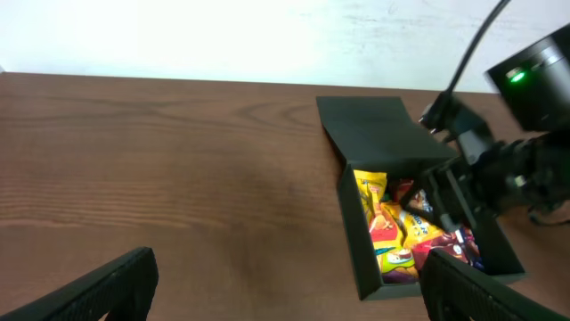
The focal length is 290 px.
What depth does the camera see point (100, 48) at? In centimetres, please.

Approximately 61.4 centimetres.

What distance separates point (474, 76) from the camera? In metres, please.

Approximately 0.699 metres.

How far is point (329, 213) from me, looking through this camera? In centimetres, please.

Approximately 47.7 centimetres.

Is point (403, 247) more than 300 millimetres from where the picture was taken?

Yes.

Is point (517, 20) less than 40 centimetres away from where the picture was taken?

No.

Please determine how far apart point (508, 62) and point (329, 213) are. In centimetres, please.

Approximately 32.9 centimetres.

